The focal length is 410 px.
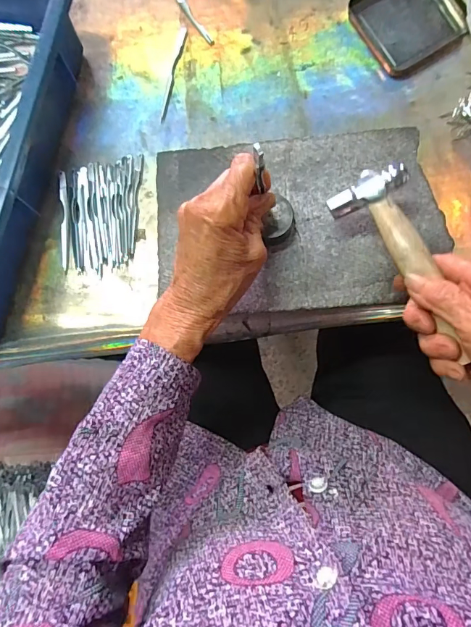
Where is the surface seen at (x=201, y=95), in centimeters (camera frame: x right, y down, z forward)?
(-3.7, -23.3, 44.0)

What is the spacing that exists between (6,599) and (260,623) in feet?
0.466

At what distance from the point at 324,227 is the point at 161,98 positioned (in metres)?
0.242

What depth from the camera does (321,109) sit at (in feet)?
1.416

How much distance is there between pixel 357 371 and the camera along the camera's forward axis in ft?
1.634

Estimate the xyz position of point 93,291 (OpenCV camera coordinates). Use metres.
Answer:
(-0.145, -0.022, 0.417)

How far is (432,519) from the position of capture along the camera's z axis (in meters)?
0.260

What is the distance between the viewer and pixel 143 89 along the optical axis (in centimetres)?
44.8

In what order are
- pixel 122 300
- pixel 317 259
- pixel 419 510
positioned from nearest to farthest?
pixel 419 510 → pixel 317 259 → pixel 122 300

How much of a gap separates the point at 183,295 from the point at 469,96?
37.6 centimetres

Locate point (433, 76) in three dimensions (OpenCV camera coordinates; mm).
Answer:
(208, -249, 430)

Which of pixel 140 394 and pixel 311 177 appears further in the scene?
pixel 311 177

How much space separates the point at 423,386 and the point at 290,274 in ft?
0.755

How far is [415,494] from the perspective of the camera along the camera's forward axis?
28.2cm

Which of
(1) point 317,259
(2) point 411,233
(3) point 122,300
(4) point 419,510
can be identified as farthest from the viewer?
(3) point 122,300

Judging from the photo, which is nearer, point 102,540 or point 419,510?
point 102,540

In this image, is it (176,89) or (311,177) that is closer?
(311,177)

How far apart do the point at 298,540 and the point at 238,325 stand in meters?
0.201

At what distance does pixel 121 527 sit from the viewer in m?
0.254

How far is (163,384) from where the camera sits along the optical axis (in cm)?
27.1

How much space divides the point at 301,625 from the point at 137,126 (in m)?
0.449

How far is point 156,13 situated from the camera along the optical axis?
461 millimetres

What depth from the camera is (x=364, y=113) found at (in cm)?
42.8
